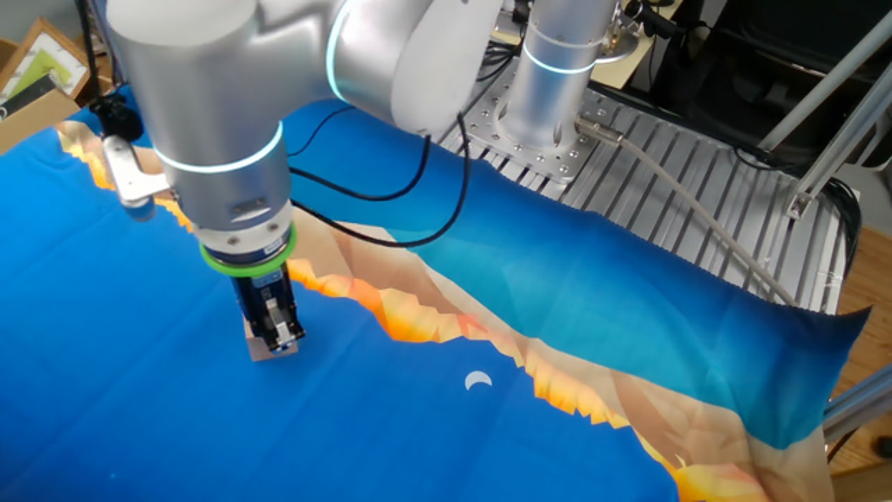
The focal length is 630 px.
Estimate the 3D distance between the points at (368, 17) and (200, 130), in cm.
14.5
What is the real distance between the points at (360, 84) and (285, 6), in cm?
7.3
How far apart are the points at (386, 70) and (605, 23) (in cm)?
63.0
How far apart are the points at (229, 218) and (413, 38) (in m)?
0.213
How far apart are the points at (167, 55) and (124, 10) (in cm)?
3.4
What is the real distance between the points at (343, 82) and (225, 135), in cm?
9.6
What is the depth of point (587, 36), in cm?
96.9
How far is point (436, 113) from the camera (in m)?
0.474
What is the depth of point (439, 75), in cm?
45.1
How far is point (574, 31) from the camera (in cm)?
95.9
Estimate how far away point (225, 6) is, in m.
0.398
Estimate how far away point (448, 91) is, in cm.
46.9
